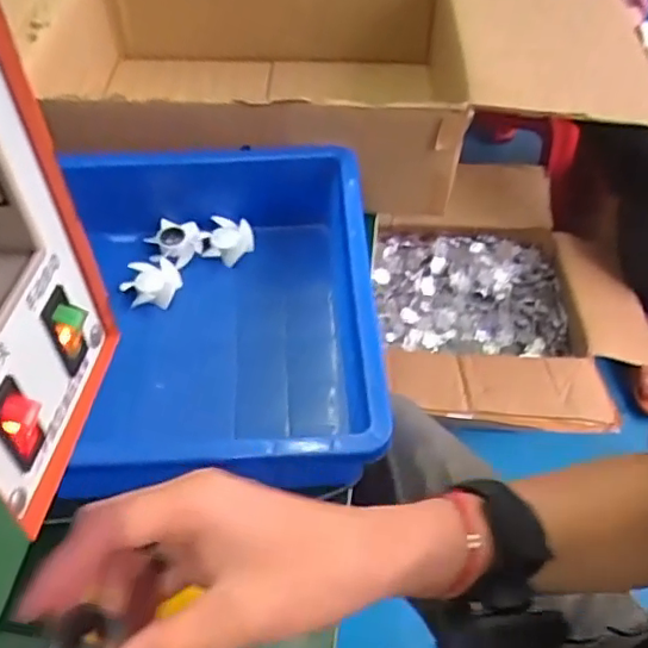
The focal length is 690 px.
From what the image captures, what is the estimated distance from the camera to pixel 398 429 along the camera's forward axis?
598 mm

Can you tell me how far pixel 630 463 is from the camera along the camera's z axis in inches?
15.49

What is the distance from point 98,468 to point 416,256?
3.679ft

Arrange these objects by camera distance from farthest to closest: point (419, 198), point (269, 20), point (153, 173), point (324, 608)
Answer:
point (269, 20)
point (419, 198)
point (153, 173)
point (324, 608)

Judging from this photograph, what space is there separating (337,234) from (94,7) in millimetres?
381

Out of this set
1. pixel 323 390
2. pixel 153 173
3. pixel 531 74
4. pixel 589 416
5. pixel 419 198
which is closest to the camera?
pixel 323 390

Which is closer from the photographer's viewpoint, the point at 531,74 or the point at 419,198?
the point at 419,198

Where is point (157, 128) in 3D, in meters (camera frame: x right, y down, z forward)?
(-0.133, -0.157, 0.551)

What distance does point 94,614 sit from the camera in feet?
0.864

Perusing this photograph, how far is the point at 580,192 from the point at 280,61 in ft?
2.810

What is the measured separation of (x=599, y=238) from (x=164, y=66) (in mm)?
989

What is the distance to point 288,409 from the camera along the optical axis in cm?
50.9

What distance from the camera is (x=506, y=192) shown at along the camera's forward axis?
4.941 feet

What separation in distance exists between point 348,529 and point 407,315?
3.608 feet

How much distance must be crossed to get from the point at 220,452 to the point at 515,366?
82.0 centimetres

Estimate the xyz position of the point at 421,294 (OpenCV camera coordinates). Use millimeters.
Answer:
(197, -59, 1395)

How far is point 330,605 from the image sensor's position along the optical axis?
10.63 inches

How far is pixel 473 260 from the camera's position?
4.639ft

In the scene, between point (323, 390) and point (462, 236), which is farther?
point (462, 236)

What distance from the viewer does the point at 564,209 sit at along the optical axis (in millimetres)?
1449

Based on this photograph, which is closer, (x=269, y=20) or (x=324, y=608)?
(x=324, y=608)

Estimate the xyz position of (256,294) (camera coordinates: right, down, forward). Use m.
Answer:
(-0.057, -0.025, 0.583)

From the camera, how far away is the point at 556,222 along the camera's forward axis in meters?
1.473
